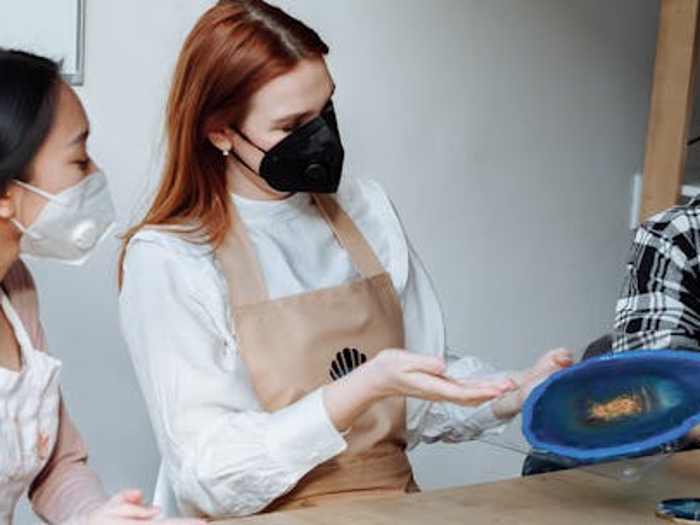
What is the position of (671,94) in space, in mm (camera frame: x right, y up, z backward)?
(701, 368, -4059)

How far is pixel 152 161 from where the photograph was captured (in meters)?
3.44

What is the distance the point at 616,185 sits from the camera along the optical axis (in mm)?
4342

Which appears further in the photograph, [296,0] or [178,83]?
[296,0]

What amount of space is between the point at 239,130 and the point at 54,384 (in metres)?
0.54

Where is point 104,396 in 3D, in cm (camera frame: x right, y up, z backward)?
(-46, -25, -342)

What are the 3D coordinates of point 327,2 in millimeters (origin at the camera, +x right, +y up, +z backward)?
(-45, 523, -3709)

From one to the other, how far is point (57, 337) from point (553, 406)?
131 cm

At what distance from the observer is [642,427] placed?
2.27m

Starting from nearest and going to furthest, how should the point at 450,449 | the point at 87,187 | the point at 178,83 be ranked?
the point at 87,187, the point at 178,83, the point at 450,449

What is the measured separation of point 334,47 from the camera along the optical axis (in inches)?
147

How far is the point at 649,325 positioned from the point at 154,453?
1.07 meters

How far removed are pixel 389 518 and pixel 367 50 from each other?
5.66 feet

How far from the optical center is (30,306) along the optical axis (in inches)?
92.1

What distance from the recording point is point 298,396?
263cm

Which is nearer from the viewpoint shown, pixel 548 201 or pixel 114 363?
pixel 114 363

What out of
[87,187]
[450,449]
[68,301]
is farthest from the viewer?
[450,449]

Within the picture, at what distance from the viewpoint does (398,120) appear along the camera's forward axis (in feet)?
12.7

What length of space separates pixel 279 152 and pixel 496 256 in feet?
5.03

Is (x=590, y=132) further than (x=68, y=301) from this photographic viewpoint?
Yes

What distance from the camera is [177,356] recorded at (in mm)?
2535

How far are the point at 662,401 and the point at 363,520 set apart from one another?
401mm

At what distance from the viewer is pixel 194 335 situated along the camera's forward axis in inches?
101
